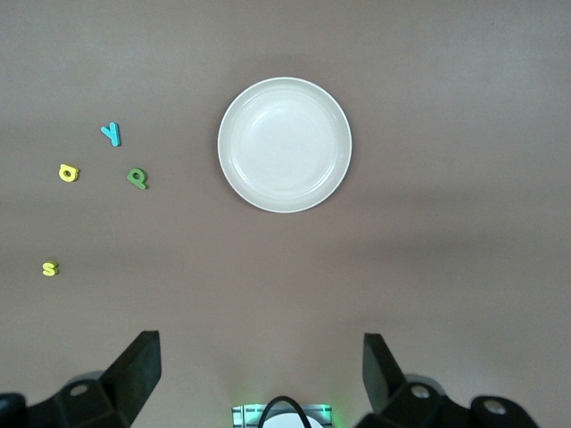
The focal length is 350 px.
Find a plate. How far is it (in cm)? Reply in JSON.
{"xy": [284, 134], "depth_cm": 52.3}
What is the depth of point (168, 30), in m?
0.48
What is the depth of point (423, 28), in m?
0.49
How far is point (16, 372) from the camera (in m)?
0.65
